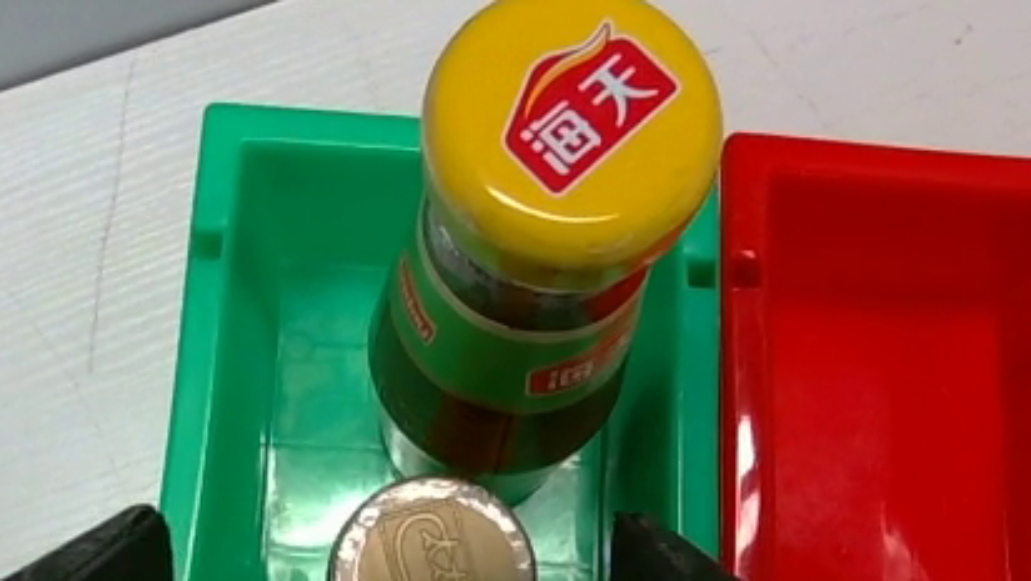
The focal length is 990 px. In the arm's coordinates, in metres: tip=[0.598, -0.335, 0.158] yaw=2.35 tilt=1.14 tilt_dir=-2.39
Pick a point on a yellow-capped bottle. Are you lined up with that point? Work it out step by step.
Yellow-capped bottle: at (569, 123)
Where the gripper would land, going straight down: (386, 530)
Error right in the picture ≈ 0.019 m
Error up in the picture ≈ 0.033 m
Picture right, in the arm's axes = (cos(yaw), sin(yaw)) = (cos(2.35), sin(2.35)) = (-0.703, 0.711)
Picture up, in the arm's axes = (-sin(yaw), cos(yaw)) = (-0.711, -0.703)
Move = error right × picture right + error up × picture up = 0.019 × (-0.703, 0.711) + 0.033 × (-0.711, -0.703) = (-0.037, -0.010) m
New position = tip + move = (0.598, -0.335) + (-0.037, -0.010) = (0.561, -0.345) m
Length of the move = √((-0.037)² + (-0.010)²) = 0.038 m
Lined up (within 0.02 m)? 0.038 ≥ 0.02, so no
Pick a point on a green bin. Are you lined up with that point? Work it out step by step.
Green bin: at (228, 562)
Where the gripper would land, going straight down: (386, 530)
Error right in the picture ≈ -0.038 m
Error up in the picture ≈ 0.006 m, after correcting for the viewing angle (in raw pixels, the point is below the landing spot)
Picture right, in the arm's axes = (cos(yaw), sin(yaw)) = (cos(2.35), sin(2.35)) = (-0.703, 0.711)
Picture up, in the arm's axes = (-sin(yaw), cos(yaw)) = (-0.711, -0.703)
Move = error right × picture right + error up × picture up = -0.038 × (-0.703, 0.711) + 0.006 × (-0.711, -0.703) = (0.022, -0.031) m
New position = tip + move = (0.598, -0.335) + (0.022, -0.031) = (0.620, -0.366) m
Length of the move = √(0.022² + (-0.031)²) = 0.038 m
Lined up (within 0.02 m)? 0.038 ≥ 0.02, so no
